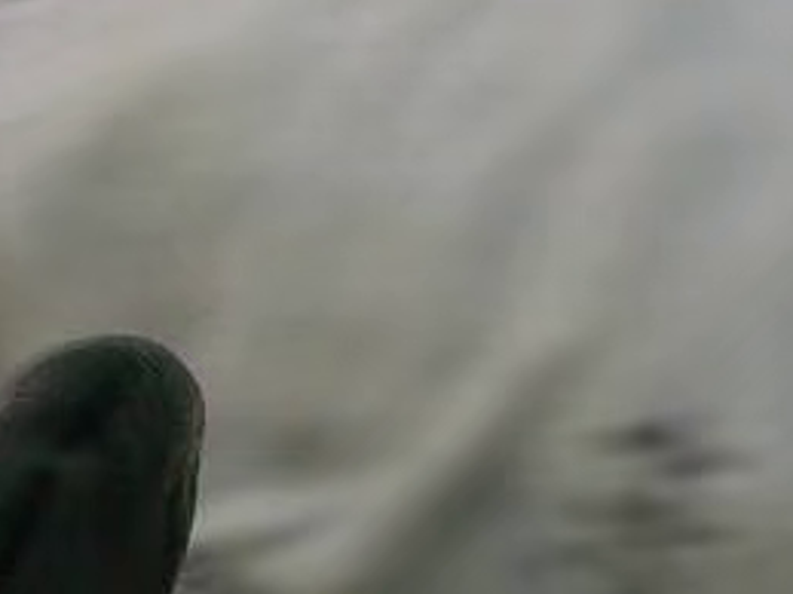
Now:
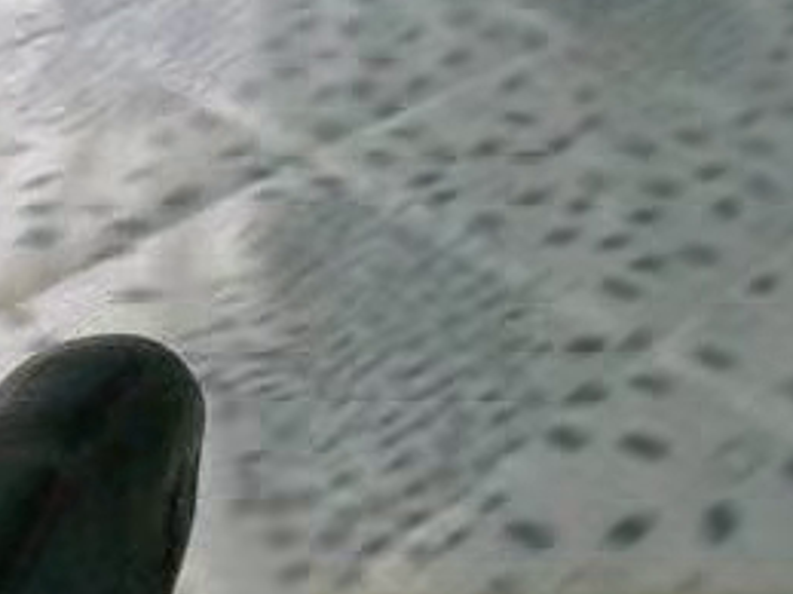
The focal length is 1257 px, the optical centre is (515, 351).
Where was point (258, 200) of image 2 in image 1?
hidden
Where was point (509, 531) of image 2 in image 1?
out of view
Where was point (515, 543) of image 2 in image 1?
out of view
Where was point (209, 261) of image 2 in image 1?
out of view
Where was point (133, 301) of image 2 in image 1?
out of view
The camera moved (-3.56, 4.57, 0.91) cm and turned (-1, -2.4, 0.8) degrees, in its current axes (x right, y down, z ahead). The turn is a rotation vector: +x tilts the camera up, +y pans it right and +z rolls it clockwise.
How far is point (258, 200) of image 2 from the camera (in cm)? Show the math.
In image 1: hidden, so can't triangulate
Depth by eye ≈ 28.6 cm
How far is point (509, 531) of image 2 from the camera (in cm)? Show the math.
In image 1: out of view, so can't triangulate
Depth by eye ≈ 21.3 cm
